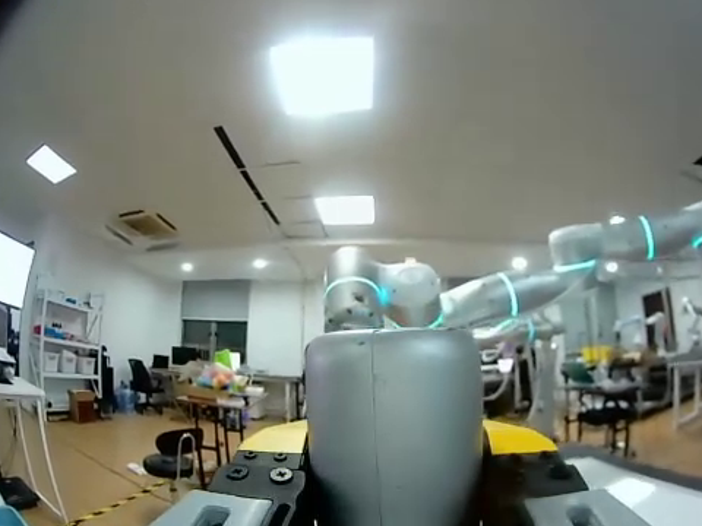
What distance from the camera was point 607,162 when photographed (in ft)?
6.64

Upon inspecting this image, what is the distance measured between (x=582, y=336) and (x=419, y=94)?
4.93m

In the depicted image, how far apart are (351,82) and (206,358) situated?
4809mm

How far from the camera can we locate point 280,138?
7.388 ft

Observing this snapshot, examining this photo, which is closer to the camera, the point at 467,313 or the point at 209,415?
the point at 467,313

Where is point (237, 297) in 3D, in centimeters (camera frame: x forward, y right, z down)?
(510.2, -197.7, 55.2)

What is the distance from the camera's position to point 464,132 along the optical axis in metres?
2.11

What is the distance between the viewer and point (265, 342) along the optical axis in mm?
4837

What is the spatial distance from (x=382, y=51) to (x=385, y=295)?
1627 mm

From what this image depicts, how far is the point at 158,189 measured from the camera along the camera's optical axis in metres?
2.74

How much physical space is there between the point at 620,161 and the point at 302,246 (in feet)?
12.89

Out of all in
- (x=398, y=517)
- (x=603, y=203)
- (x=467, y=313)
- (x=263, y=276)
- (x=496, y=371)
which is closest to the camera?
(x=398, y=517)

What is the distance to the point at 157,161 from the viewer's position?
2.33 m

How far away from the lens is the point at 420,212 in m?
3.38

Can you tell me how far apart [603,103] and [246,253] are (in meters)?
4.54

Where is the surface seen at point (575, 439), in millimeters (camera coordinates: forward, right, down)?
(1902, 1970, 1581)

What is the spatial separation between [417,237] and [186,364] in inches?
166.92

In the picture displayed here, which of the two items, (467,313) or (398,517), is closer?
(398,517)

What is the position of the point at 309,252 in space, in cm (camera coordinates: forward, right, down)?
(438.5, -59.4, -15.9)

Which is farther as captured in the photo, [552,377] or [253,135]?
[253,135]

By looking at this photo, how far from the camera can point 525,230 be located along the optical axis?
357.2 centimetres

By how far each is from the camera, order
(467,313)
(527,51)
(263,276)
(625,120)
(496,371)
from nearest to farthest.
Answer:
(467,313)
(527,51)
(625,120)
(496,371)
(263,276)

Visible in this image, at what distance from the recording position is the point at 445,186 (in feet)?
9.37
